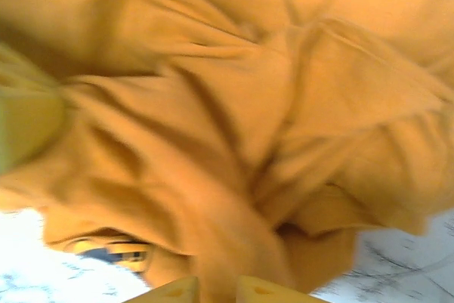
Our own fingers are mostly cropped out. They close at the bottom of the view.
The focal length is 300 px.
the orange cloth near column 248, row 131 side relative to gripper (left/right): right
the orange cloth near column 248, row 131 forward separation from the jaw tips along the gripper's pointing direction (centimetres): 6.7
